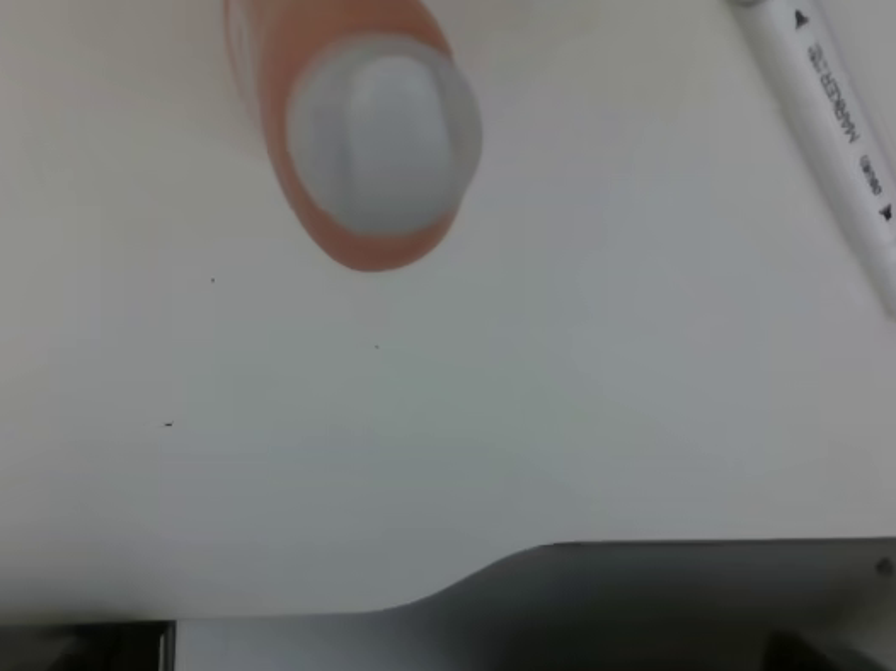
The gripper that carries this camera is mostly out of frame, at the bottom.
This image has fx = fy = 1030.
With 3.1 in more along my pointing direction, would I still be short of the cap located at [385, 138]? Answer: no
